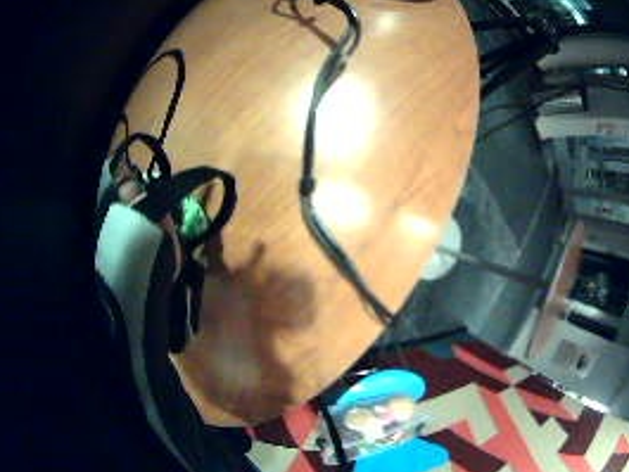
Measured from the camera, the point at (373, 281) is 0.131 metres away.
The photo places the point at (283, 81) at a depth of 0.101 metres.
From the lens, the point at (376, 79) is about 0.103 metres away.
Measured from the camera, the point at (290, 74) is 0.100 metres away.
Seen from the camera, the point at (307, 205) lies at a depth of 0.117 metres.
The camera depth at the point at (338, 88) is 0.107 metres.
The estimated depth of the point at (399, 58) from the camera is 0.097 metres.
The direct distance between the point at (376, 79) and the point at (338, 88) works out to 0.028 metres.
